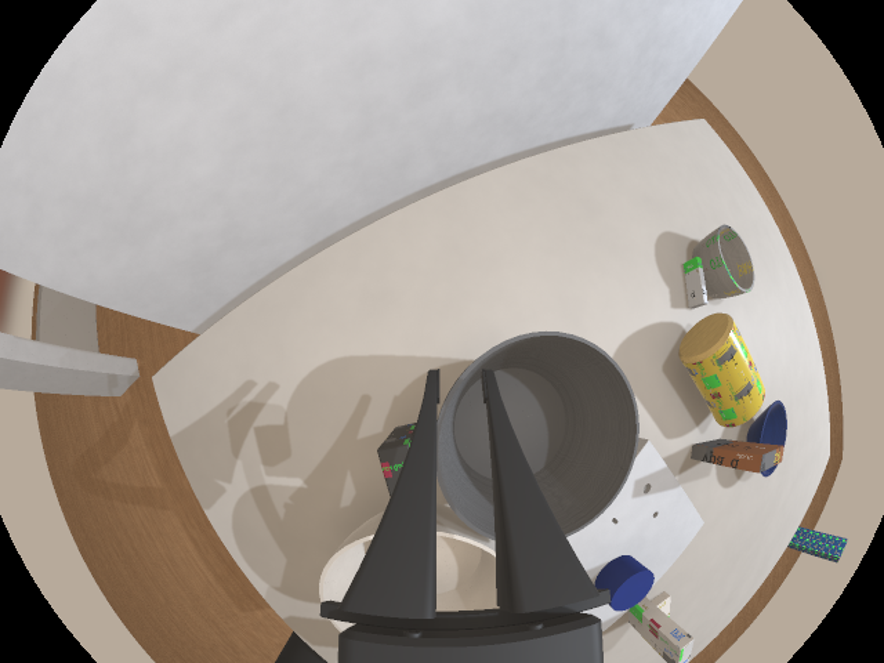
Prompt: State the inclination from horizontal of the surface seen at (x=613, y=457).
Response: 85°.

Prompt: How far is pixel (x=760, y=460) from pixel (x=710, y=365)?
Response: 11 centimeters.

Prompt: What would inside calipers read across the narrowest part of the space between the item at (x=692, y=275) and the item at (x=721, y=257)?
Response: 1 centimeter.

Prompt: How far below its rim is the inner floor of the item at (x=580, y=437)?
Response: 8 centimeters.

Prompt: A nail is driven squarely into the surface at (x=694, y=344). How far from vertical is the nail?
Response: 90°.

